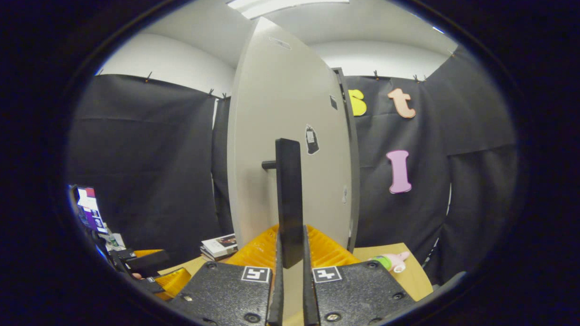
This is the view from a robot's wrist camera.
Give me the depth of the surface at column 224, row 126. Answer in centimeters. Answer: 101.6
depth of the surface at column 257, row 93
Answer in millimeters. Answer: 158
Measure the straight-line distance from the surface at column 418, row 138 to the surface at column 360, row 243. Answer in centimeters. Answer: 85.3
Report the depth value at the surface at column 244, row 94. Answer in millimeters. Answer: 144
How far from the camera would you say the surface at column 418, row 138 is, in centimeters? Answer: 69.4
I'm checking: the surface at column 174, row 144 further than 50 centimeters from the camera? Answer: yep
